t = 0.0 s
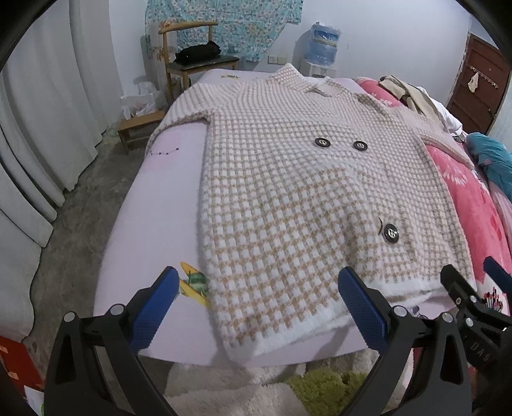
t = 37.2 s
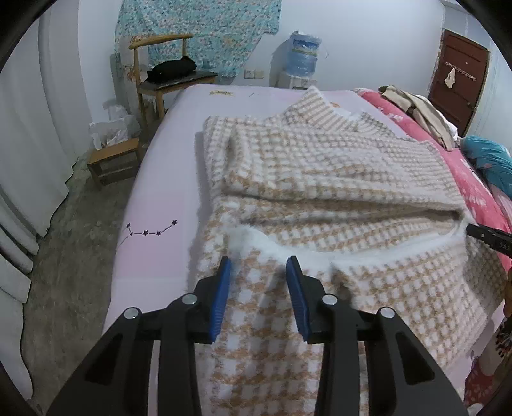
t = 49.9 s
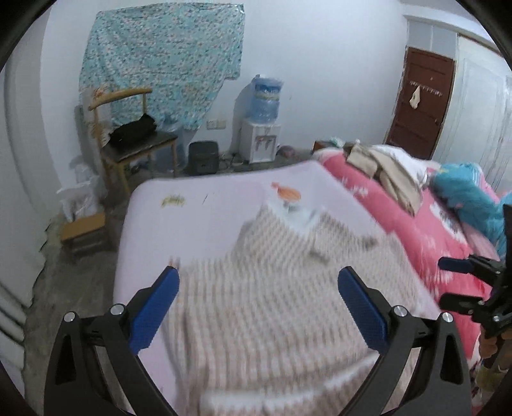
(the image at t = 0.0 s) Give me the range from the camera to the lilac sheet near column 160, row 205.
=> 0.230 m
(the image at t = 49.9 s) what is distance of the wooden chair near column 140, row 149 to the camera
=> 0.836 m
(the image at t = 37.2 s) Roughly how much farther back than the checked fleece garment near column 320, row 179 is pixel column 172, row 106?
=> 0.202 m
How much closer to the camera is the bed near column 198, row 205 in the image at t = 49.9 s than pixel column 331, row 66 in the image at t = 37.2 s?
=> 0.868 m
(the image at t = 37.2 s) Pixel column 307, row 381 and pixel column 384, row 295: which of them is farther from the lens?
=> pixel column 384, row 295
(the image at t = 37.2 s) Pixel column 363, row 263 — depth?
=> 0.136 m
